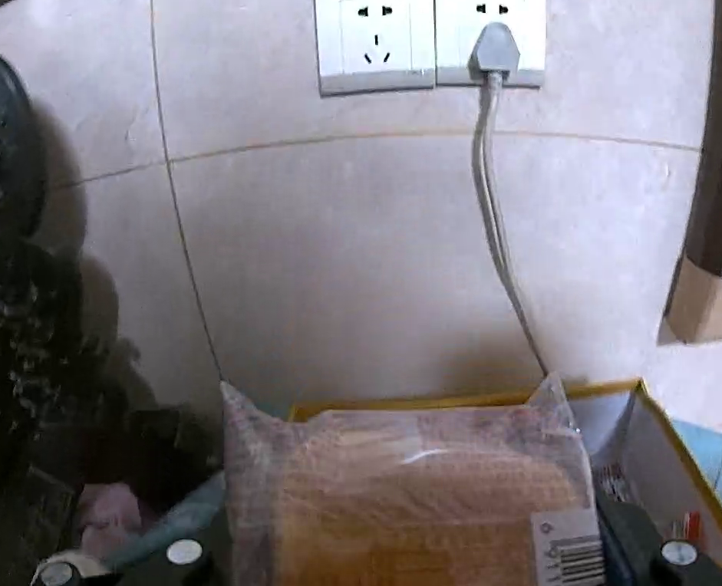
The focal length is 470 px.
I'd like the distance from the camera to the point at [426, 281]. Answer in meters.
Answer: 0.409
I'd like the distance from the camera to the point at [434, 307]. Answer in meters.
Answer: 0.421
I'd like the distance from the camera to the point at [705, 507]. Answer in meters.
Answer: 0.254
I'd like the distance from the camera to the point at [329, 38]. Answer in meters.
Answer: 0.307
